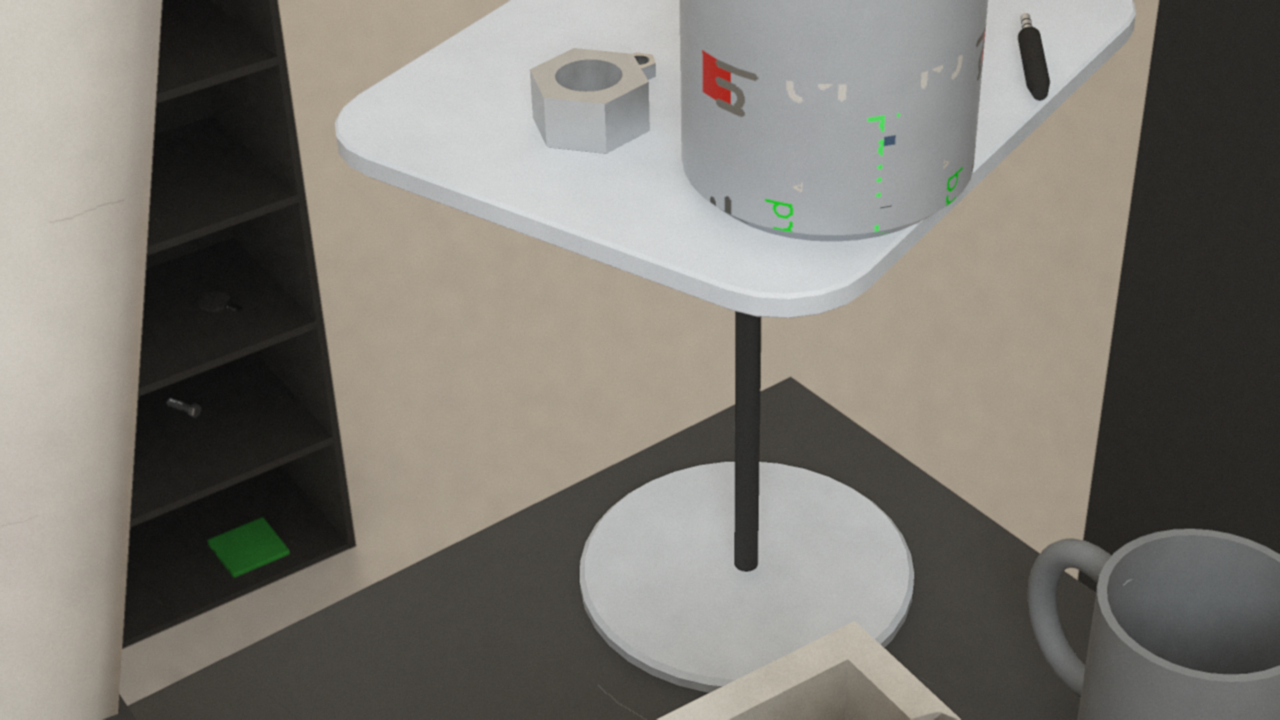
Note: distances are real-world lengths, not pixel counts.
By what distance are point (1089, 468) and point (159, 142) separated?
1007mm

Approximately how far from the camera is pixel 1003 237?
2.486m

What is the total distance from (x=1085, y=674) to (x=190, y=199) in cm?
129.0

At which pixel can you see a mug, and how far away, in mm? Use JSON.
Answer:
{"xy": [1173, 617], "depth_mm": 675}

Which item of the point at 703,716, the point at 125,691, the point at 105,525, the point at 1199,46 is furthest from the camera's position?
the point at 125,691

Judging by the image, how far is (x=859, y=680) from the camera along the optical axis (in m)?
0.571

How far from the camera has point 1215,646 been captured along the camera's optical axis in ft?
2.225

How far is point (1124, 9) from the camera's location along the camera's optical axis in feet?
2.179

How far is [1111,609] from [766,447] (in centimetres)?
21.5

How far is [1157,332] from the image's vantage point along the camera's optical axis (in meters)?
1.025

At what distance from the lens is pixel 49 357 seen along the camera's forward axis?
18.61 inches

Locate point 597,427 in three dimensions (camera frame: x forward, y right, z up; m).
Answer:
(2.199, -0.047, -0.074)

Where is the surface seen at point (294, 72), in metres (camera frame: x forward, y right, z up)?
(2.880, -0.495, 0.412)

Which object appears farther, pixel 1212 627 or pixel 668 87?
pixel 1212 627

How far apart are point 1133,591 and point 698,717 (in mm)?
183

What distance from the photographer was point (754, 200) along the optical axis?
0.548 m

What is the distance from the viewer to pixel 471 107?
2.038 ft

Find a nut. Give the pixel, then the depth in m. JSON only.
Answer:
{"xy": [590, 100], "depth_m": 0.588}

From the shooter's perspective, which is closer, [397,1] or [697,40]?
[697,40]
